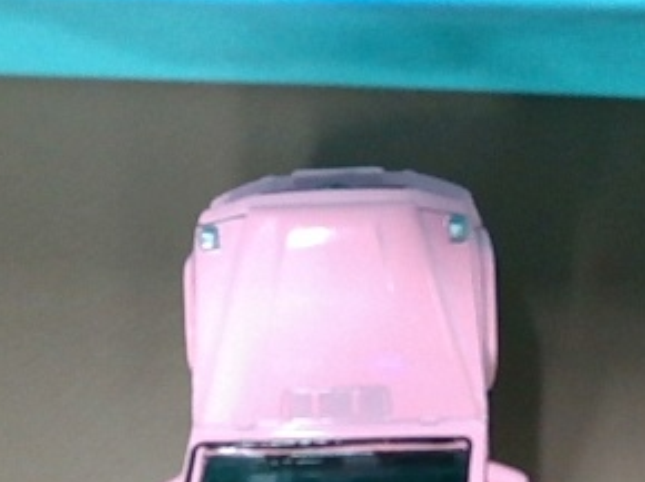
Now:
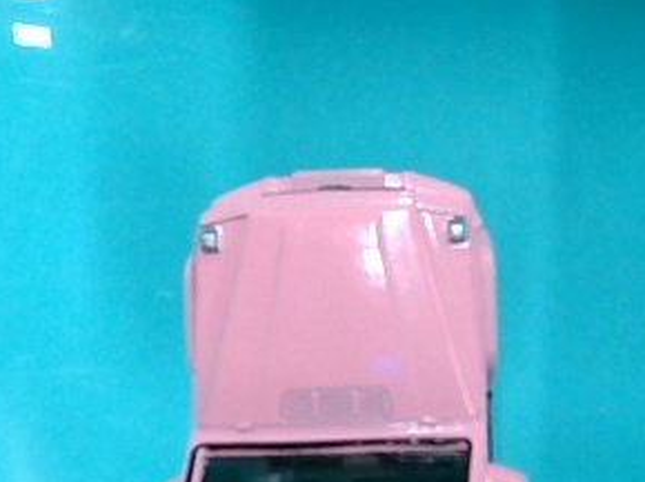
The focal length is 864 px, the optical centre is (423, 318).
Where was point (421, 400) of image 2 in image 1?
moved
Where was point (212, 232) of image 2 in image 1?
moved
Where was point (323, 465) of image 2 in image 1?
moved
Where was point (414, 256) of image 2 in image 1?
moved
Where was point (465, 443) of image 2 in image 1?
moved
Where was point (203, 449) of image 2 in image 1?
moved
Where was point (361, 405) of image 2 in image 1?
moved
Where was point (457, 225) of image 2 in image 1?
moved
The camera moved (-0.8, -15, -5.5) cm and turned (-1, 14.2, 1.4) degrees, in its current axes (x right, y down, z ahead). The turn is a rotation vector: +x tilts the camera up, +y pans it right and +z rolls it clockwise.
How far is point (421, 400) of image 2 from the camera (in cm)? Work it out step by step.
Same point in image 1: it moved, so can't triangulate
Estimated depth ≈ 14.2 cm
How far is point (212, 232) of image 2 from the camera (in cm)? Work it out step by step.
Same point in image 1: it moved, so can't triangulate
Estimated depth ≈ 14.5 cm
